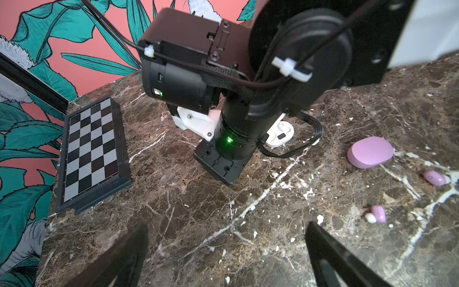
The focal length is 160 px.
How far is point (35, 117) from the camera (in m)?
0.45
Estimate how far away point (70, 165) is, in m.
0.34
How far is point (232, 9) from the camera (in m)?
0.55
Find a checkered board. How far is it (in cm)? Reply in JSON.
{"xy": [94, 156], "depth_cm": 34.2}
